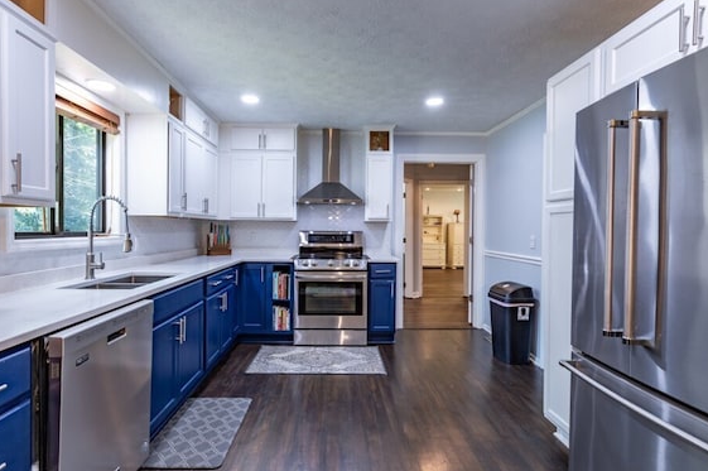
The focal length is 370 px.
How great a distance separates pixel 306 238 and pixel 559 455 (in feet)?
10.6

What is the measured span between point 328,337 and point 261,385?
1160 millimetres

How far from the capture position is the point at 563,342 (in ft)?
7.13

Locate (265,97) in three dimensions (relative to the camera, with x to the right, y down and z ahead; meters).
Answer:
(-0.85, -1.31, 3.46)

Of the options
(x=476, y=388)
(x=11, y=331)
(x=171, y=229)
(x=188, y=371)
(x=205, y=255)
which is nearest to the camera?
(x=11, y=331)

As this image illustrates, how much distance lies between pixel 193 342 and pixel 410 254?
4.80m

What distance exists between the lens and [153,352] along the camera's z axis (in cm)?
201

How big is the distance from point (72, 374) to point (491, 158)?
14.9 ft

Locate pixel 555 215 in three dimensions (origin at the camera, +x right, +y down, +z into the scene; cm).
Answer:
(120, -12, 225)

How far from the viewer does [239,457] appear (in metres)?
2.00

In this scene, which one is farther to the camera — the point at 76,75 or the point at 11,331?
the point at 76,75

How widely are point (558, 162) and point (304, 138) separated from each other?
320 centimetres

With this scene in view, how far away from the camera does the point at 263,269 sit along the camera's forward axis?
395cm

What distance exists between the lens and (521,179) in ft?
12.8

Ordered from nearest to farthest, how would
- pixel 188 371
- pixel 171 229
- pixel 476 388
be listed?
pixel 188 371 < pixel 476 388 < pixel 171 229

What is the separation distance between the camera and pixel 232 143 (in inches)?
171

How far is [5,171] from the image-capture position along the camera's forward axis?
4.77 ft

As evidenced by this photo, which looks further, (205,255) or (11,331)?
(205,255)

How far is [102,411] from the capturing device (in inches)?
57.6

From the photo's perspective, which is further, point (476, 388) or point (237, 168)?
point (237, 168)

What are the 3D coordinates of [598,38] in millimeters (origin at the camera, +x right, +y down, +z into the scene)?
(1567, -1265, 2435)

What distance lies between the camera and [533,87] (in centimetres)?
324

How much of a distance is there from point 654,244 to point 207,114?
12.9 feet
